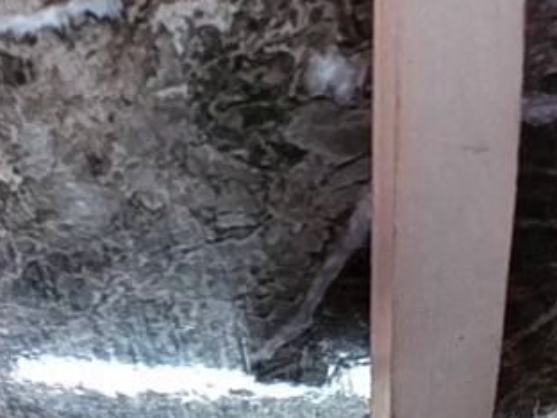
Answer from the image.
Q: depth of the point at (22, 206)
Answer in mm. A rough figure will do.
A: Estimated at 119 millimetres.
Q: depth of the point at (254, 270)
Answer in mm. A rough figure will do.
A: Estimated at 109 millimetres.
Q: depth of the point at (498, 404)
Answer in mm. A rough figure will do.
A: Estimated at 105 millimetres.
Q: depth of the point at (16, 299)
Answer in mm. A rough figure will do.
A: Estimated at 127 millimetres.
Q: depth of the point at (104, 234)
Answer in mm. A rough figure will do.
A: Estimated at 115 millimetres.
